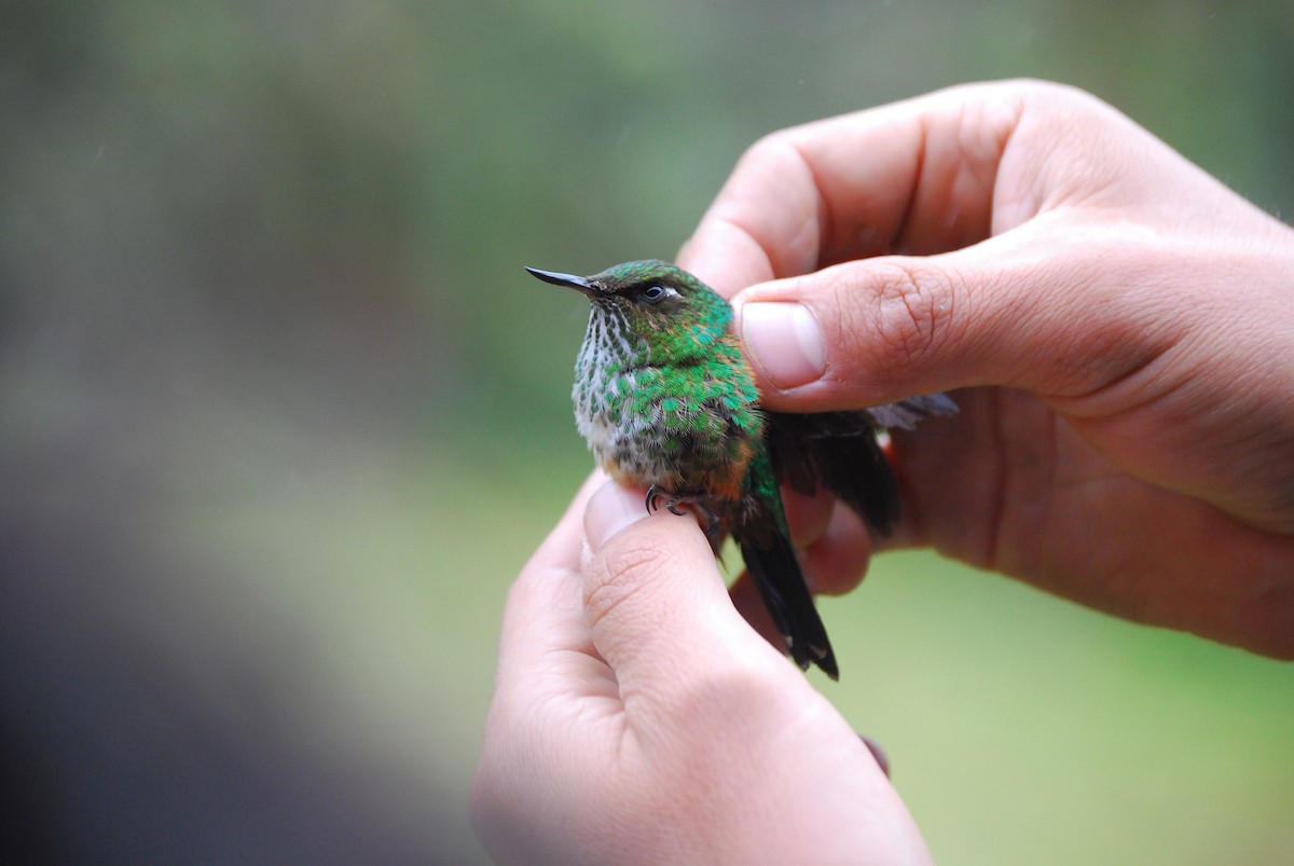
The small bird sits 5.9 inches from the camera.
In this image, the depth of point (84, 472) is roughly 6.1 inches.
Out of point (489, 18) and point (622, 318), the one further from the camera is point (489, 18).
The picture puts point (340, 101) at a depth of 7.7 inches.
The segment joining point (340, 101) and the small bird near (720, 431) has a length of 4.0 inches.
